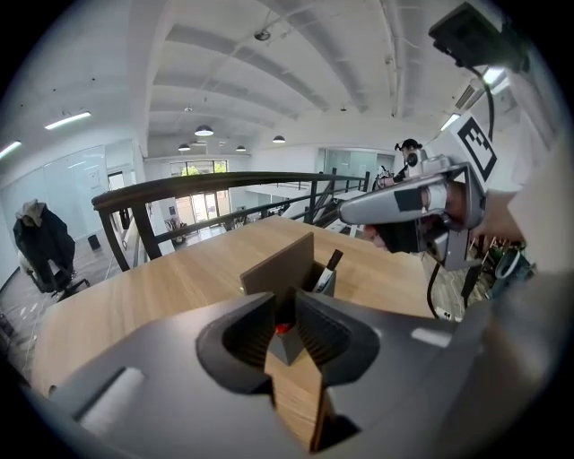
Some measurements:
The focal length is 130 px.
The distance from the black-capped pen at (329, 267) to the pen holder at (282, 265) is 0.08 metres.
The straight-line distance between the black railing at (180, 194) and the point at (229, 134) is 6.96 metres.
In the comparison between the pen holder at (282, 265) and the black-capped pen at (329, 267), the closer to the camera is the pen holder.
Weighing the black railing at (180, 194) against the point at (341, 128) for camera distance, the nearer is the black railing at (180, 194).
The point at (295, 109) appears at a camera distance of 4.33 metres.
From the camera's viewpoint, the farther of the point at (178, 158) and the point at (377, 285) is the point at (178, 158).
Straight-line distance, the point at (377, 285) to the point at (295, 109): 6.29 metres.
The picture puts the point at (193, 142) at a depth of 4.68 metres.
